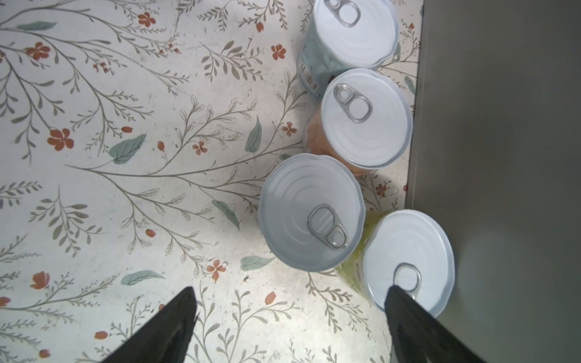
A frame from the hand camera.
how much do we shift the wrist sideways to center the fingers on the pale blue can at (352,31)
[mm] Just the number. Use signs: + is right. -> 52
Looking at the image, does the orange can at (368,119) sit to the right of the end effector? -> yep
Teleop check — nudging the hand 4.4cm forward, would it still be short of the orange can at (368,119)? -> yep
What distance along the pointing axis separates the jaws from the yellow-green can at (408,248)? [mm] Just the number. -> 50
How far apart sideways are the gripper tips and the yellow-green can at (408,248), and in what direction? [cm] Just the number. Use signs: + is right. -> 8.8
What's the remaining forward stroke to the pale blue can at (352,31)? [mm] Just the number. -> 136
